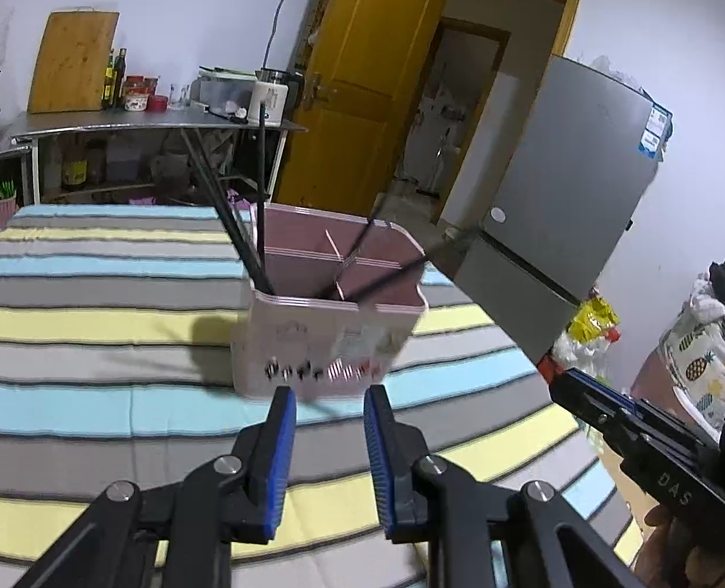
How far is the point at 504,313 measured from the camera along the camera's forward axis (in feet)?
4.257

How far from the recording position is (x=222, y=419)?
10.29 inches

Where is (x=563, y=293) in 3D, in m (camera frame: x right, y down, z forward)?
(0.727, -0.008, 1.147)

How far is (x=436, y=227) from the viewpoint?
3.225 metres

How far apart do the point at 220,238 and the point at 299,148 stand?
1.279m

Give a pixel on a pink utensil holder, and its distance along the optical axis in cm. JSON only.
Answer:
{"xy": [333, 335], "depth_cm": 27.6}

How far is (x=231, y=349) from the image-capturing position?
0.327 m

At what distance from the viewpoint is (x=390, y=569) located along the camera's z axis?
0.202 m

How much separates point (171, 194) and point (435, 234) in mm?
2266

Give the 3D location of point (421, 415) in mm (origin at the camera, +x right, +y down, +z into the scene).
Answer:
(60, 119, 339)

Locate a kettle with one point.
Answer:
[269,98]

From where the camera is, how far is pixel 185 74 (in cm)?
125.0

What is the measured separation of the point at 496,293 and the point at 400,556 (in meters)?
1.208

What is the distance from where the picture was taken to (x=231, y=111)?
51.85 inches

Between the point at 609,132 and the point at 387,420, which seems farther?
the point at 609,132

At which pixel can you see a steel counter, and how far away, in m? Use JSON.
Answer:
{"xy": [146, 122], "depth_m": 0.942}

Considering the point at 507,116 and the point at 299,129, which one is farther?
the point at 507,116

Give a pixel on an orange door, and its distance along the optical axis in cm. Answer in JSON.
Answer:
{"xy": [367, 60], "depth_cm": 154.7}

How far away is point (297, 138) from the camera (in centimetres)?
156.2

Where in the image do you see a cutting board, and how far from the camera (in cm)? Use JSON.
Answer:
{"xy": [74, 60], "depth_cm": 80.6}

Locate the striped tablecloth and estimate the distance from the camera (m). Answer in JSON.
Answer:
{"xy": [70, 323], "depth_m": 0.263}

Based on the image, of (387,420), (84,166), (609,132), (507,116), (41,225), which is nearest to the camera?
(387,420)

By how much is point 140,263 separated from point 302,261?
24.2 centimetres
